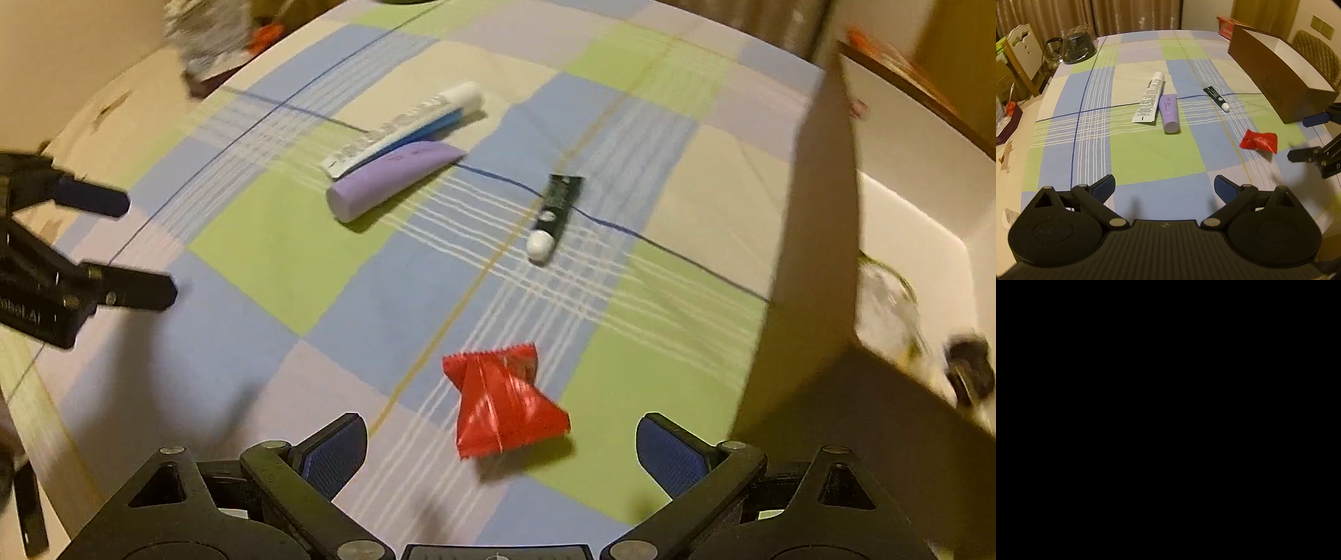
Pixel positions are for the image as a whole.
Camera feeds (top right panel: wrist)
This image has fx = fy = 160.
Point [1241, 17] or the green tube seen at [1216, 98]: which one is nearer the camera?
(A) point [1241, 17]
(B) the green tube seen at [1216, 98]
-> B
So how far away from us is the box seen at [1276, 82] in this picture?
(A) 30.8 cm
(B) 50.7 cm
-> A
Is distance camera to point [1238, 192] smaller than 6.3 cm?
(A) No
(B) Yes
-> A
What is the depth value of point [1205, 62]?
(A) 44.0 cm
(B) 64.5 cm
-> A
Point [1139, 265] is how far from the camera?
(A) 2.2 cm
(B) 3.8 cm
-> B
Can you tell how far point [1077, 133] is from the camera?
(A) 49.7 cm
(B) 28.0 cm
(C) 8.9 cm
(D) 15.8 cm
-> B
